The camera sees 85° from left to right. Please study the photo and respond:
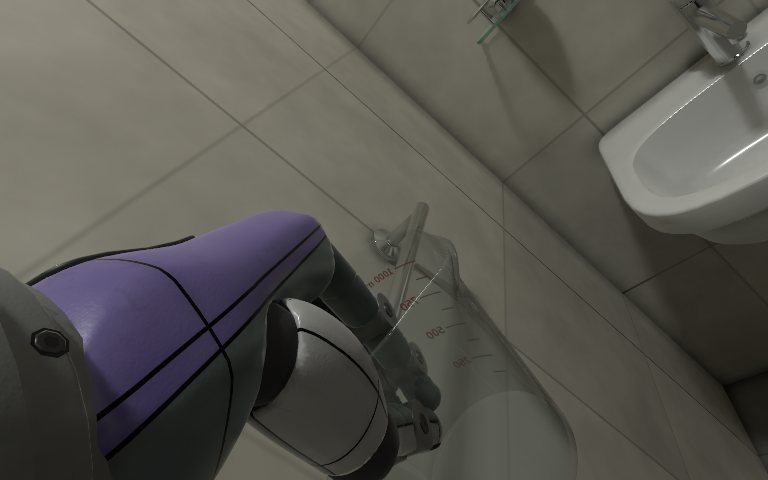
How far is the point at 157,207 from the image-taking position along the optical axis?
36.3 centimetres

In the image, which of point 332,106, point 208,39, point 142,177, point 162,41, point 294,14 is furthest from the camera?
point 294,14

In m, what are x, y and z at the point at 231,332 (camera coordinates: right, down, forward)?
(-0.026, 0.016, 0.072)

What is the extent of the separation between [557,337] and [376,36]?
2.266 feet

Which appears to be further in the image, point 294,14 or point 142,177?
point 294,14

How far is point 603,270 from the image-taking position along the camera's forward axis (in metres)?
1.08

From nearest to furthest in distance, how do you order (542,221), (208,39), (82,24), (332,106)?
(82,24)
(208,39)
(332,106)
(542,221)

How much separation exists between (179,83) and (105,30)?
85 mm

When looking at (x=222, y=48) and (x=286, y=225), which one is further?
(x=222, y=48)

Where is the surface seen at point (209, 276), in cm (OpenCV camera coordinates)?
(-3.1, 0.7, 7.6)

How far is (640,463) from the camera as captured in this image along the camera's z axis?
2.099 ft

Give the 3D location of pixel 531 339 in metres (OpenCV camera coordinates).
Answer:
(0.227, 0.153, 0.649)

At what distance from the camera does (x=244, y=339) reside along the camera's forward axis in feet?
0.24

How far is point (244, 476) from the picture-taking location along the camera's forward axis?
285 mm

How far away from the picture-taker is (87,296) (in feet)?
0.20

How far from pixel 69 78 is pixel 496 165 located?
0.82 metres

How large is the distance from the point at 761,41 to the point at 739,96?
84 millimetres

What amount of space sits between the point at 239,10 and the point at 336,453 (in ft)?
2.42

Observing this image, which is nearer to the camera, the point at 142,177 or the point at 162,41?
the point at 142,177

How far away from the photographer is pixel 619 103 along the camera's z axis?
85.9 cm

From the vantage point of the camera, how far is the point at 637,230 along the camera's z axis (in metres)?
1.00

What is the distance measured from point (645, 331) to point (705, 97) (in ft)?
1.89

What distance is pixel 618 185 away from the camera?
2.402 feet
